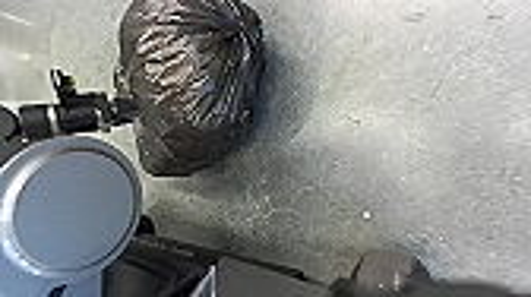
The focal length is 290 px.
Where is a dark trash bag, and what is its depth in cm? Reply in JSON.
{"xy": [194, 86], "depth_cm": 38.2}
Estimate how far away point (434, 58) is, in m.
0.353
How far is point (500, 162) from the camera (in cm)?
31.8
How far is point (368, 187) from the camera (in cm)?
40.2
